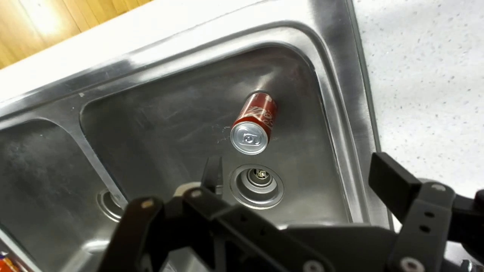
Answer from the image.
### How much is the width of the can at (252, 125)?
51 mm

